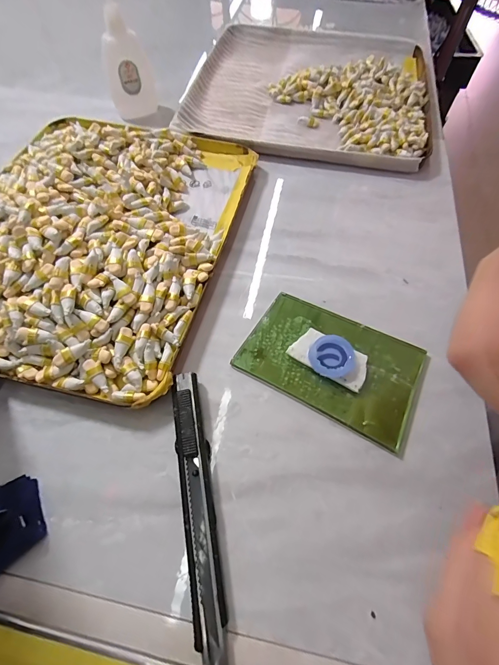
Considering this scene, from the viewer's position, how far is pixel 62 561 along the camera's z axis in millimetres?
158

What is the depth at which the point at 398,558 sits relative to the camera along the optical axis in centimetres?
15.9

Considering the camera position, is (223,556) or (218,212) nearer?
(223,556)

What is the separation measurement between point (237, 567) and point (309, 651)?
44 mm

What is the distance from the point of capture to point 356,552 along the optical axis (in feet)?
0.525

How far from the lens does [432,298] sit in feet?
0.759

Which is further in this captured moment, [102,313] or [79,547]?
[102,313]

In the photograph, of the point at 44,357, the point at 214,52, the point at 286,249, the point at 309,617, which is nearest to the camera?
the point at 309,617

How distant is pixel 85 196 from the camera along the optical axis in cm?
24.5

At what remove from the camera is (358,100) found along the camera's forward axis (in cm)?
31.9

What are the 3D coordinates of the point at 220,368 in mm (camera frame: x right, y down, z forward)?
(-18, 22, 206)

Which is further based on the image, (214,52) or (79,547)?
(214,52)

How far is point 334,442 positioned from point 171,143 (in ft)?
0.908

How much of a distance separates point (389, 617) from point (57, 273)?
9.62 inches

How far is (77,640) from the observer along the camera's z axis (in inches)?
5.08

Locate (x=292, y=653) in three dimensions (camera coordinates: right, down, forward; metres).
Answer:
(0.018, 0.139, 0.143)

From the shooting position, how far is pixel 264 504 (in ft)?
0.558

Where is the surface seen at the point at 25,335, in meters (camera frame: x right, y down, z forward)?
(-0.128, 0.002, 0.189)

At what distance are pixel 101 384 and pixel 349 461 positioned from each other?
0.474 feet

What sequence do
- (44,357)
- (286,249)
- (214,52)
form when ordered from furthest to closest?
1. (214,52)
2. (286,249)
3. (44,357)

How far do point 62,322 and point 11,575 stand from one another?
12.6cm

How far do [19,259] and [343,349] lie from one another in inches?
8.01

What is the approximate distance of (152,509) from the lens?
169 mm
